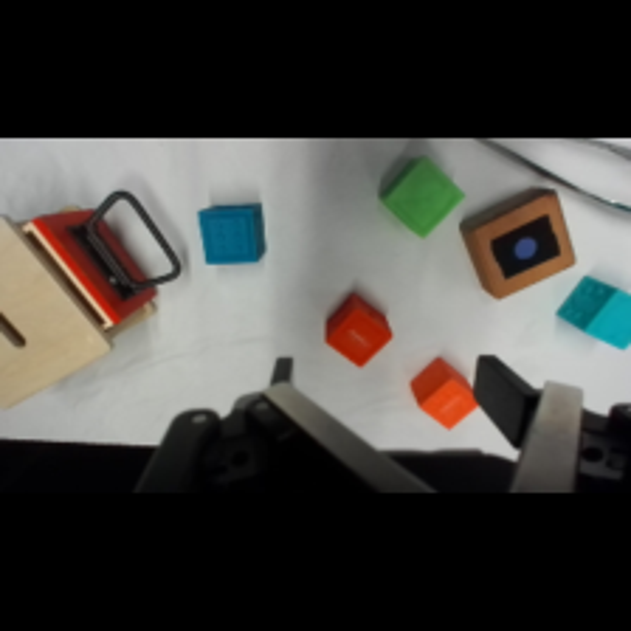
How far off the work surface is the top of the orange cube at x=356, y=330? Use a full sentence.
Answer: The top of the orange cube at x=356, y=330 is 0.051 m above the work surface.
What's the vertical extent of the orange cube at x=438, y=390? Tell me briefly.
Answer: The orange cube at x=438, y=390 stands 0.053 m high.
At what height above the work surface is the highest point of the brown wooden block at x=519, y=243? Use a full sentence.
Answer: Measured up from the work surface, the highest point of the brown wooden block at x=519, y=243 is at 0.040 m.
